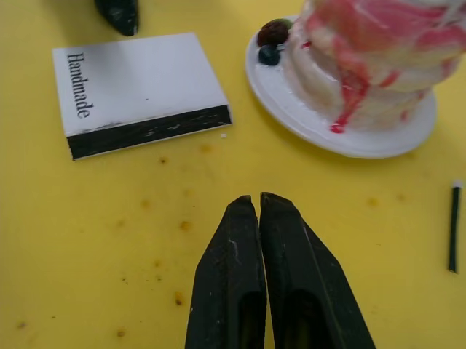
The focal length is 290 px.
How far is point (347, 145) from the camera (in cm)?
14.9
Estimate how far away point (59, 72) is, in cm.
15.8
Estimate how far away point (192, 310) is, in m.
0.059
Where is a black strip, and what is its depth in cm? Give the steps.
Location: (112, 138)
Endpoints: (70, 148), (229, 112)
Size in the image = sqrt((229 - 70)^2 + (148 - 112)^2) = 163 px
Actual size ≈ 8.3 cm
Distance = focal length * actual size / size in the image = 290 * 8.3 / 163 = 14.8 cm
